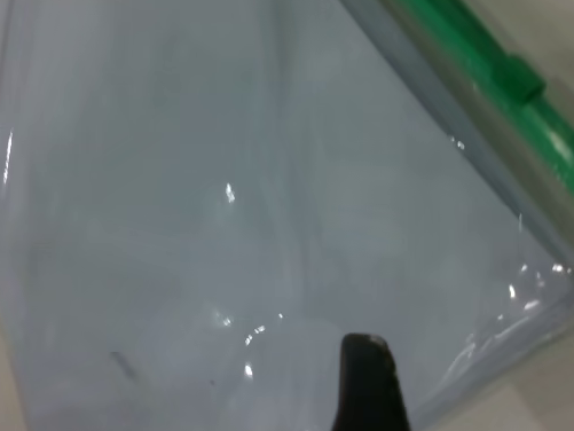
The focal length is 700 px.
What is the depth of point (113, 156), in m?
0.28
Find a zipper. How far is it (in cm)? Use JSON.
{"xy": [424, 2], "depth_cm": 20.2}
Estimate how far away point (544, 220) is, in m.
0.18
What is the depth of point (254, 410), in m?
0.22
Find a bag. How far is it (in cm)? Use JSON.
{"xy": [229, 197], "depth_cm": 23.9}
